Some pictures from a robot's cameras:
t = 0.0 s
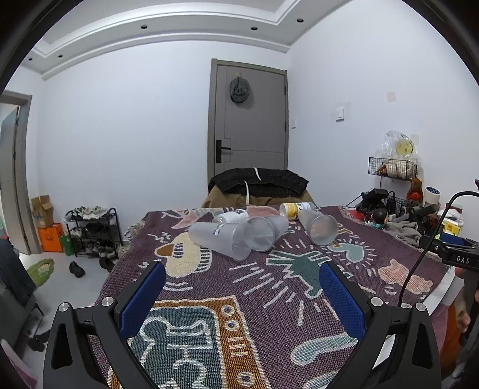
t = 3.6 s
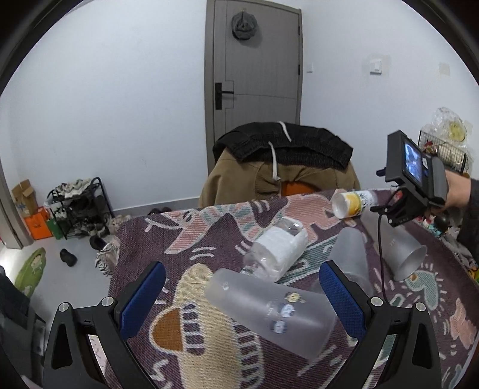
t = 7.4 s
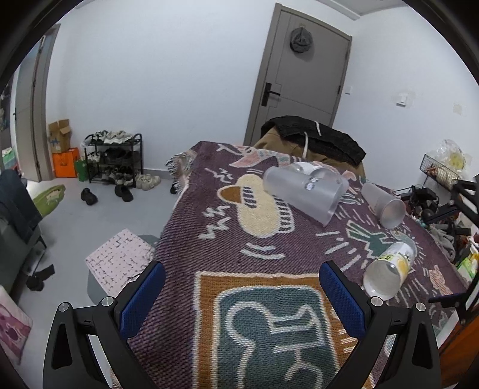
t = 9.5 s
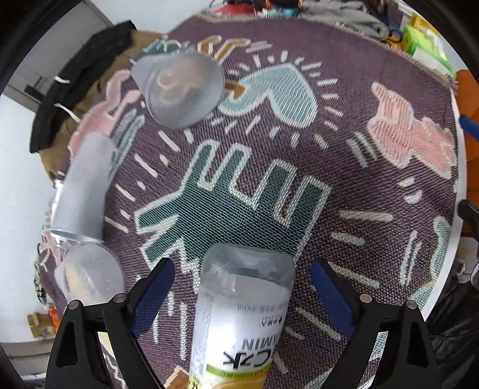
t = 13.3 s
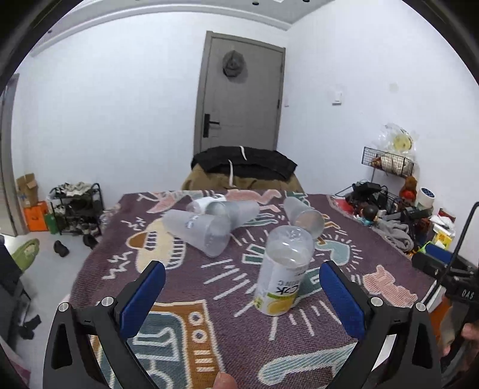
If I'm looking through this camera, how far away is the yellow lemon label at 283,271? About 0.21 meters
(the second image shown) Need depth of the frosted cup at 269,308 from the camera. About 0.17 meters
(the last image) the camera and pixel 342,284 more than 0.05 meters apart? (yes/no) Yes
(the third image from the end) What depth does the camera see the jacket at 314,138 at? About 0.74 meters
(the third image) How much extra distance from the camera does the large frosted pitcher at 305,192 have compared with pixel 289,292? About 0.12 meters
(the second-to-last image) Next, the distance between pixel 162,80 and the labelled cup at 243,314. About 0.19 meters
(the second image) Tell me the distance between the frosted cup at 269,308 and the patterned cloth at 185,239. About 0.22 meters
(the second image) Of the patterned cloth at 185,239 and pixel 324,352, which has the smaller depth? Pixel 324,352
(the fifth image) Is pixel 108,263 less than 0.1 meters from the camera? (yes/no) No
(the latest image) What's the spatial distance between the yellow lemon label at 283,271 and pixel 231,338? About 0.12 meters
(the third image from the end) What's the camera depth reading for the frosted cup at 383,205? About 0.36 meters
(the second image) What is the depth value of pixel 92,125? About 1.05 meters
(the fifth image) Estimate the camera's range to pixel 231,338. About 0.20 meters
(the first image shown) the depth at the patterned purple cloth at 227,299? About 0.28 meters
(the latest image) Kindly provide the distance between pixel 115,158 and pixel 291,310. About 1.92 meters
